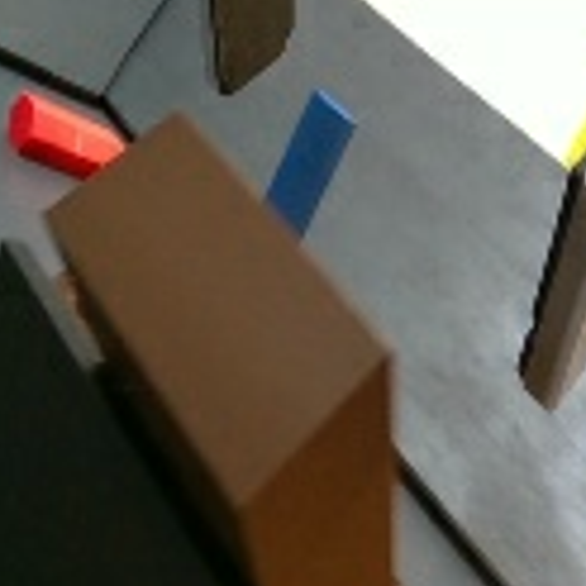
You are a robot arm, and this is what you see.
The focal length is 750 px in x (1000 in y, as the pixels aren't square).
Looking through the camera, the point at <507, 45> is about 1.061 meters away.
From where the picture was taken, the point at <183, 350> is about 0.119 meters away.
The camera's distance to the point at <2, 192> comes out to 0.333 meters.
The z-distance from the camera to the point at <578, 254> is 0.106 meters.
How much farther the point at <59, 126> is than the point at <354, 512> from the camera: 0.250 meters.
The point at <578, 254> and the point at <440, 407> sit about 0.282 meters from each other.
